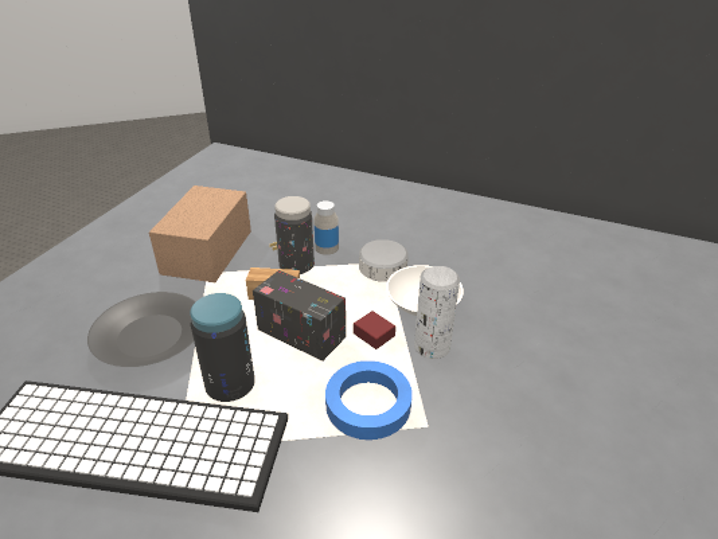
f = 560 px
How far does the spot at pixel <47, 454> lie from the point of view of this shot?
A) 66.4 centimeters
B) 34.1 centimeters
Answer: A)
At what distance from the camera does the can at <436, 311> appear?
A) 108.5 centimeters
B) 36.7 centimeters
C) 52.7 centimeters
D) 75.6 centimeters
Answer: D)
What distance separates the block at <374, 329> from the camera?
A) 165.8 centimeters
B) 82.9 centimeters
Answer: B)
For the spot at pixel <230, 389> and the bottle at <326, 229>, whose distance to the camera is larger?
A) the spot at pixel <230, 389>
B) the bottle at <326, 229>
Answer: B)
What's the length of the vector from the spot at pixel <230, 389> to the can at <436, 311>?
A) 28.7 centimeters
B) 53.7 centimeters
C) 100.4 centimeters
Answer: A)
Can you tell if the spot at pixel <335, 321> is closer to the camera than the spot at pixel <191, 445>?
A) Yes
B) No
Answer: B)
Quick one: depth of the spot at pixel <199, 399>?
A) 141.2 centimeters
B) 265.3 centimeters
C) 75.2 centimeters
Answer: C)
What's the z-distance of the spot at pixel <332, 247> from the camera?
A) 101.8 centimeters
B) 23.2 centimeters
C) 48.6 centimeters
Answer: A)
